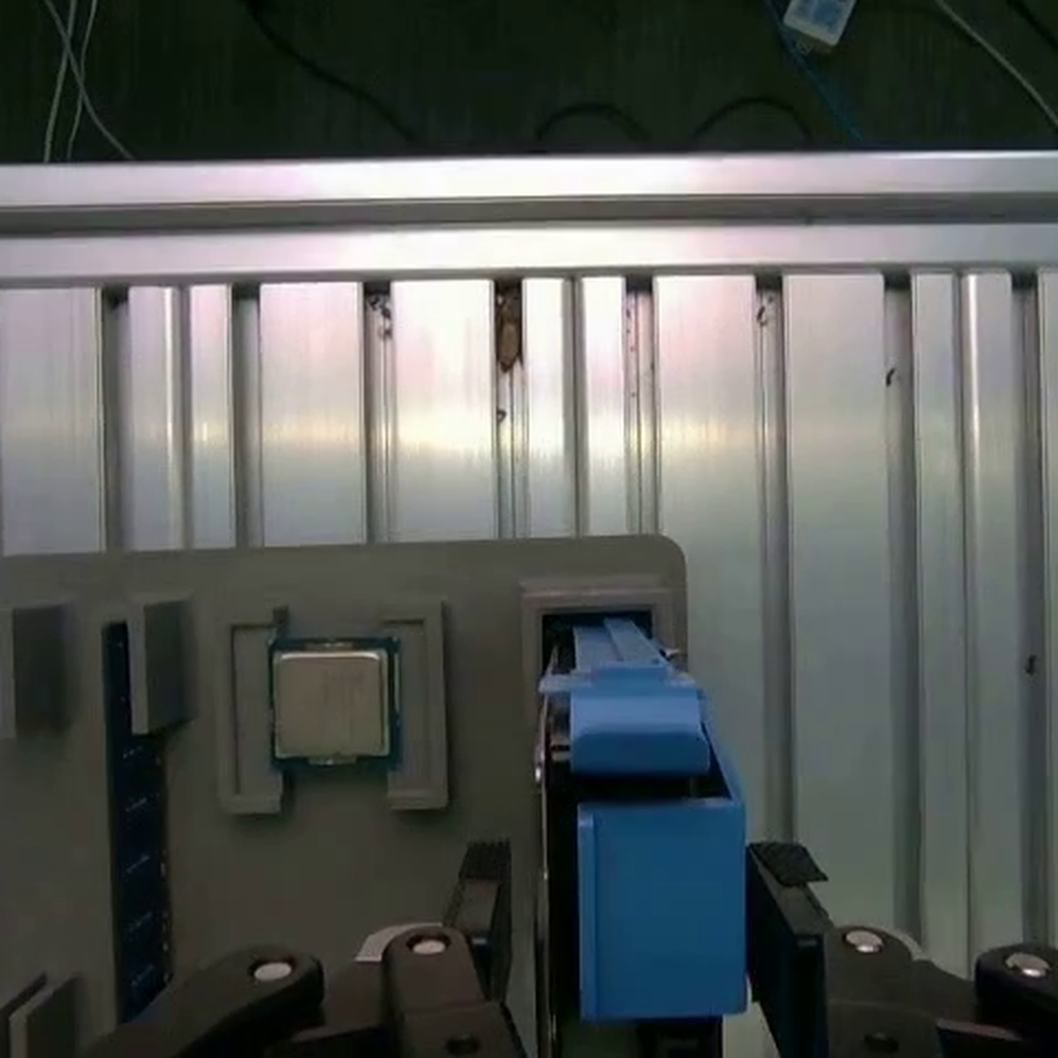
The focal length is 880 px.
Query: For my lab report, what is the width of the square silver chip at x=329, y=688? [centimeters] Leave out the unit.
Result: 3.2
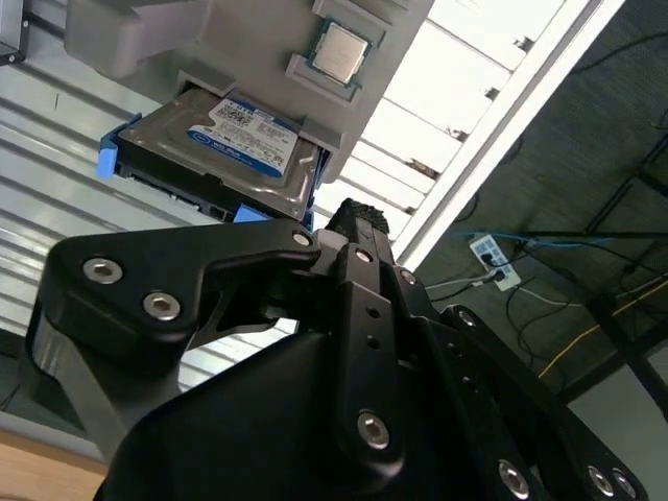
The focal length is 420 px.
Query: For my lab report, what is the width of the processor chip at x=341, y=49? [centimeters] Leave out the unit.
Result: 3.3
